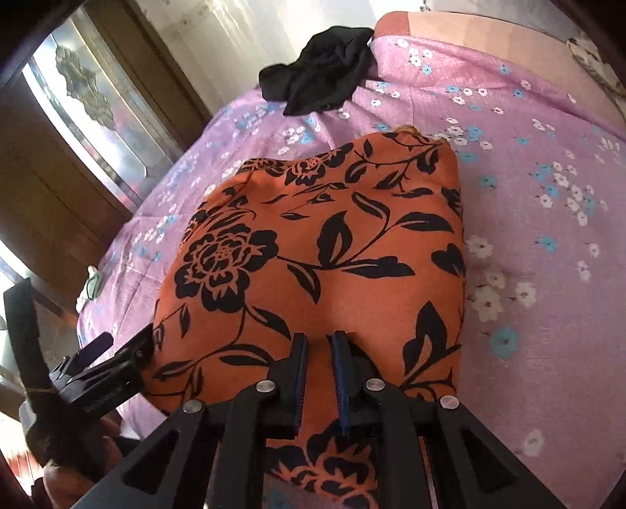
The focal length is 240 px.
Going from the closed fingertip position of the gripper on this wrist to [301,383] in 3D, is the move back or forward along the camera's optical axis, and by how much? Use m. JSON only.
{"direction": "back", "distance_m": 0.047}

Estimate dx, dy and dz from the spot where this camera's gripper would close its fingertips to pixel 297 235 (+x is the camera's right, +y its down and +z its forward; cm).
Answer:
(-1.4, -6.1, 2.3)

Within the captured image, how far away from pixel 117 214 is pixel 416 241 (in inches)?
39.22

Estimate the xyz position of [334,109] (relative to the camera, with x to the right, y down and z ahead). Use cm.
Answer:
(3.1, -30.3, 36.7)

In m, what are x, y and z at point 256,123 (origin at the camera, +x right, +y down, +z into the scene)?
(-0.135, -0.338, 0.451)

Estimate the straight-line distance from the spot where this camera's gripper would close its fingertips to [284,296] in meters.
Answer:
0.031

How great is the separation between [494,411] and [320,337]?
0.120m

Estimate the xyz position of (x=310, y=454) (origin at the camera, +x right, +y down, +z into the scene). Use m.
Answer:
(-0.003, 0.084, 0.090)

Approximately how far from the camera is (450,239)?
126 mm

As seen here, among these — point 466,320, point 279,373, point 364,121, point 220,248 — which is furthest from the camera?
point 364,121

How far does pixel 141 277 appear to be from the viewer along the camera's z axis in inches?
11.29

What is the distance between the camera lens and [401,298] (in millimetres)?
113

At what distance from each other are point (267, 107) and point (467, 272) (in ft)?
1.892

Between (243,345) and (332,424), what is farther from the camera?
(243,345)

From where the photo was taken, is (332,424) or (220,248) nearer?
(332,424)

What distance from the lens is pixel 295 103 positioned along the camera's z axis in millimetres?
396

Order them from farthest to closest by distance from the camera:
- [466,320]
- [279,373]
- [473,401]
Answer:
1. [466,320]
2. [473,401]
3. [279,373]

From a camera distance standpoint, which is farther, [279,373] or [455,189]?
[455,189]

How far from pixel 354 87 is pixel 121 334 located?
58.9 cm

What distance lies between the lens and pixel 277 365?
3.65 inches

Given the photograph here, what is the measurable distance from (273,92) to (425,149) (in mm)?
446

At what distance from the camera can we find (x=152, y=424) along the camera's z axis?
0.165 metres

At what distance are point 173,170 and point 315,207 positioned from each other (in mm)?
559

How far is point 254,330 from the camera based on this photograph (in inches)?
5.04

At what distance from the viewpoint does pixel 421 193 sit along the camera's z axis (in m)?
0.152

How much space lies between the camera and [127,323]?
0.816 ft

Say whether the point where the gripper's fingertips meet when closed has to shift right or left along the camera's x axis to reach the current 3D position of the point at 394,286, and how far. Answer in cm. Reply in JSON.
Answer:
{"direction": "right", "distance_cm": 3.8}
